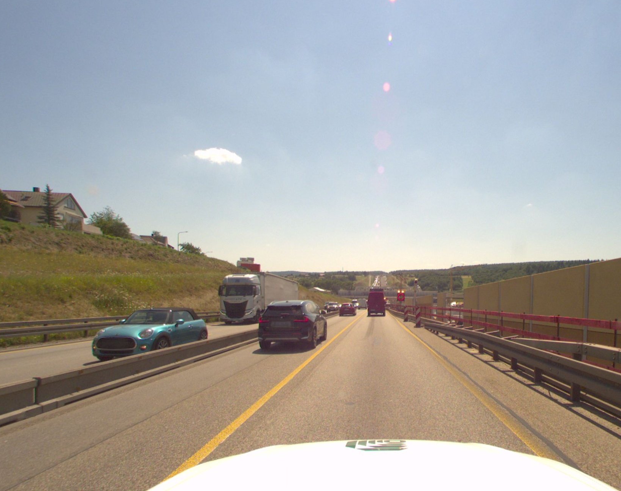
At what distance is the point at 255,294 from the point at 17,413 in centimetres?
2305

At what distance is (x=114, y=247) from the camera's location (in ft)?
193

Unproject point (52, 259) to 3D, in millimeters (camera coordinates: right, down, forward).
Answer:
(-25038, 1831, 41556)

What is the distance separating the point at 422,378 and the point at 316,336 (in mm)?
6348

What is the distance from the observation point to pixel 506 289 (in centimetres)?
2101

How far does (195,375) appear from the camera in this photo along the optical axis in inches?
318

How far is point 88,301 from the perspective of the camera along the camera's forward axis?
2615 cm

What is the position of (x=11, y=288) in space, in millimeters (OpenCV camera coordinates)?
(-15474, 2457, 22324)

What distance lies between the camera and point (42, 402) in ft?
18.8

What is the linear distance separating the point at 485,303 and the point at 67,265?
39532mm

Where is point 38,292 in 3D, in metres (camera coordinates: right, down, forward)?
(-14.99, 2.81, 23.48)

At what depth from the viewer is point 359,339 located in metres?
14.7

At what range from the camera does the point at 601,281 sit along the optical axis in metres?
11.5

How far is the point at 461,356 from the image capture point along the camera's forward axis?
909cm

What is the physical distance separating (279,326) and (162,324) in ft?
11.2

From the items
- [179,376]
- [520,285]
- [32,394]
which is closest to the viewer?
[32,394]

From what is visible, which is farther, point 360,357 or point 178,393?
point 360,357

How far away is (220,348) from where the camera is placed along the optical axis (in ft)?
38.4

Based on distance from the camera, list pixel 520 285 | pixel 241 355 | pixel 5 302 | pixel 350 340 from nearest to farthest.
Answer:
pixel 241 355 → pixel 350 340 → pixel 520 285 → pixel 5 302

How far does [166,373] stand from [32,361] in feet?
16.5

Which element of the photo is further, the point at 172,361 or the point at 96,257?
the point at 96,257

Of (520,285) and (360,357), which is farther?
(520,285)

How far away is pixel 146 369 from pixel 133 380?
49cm
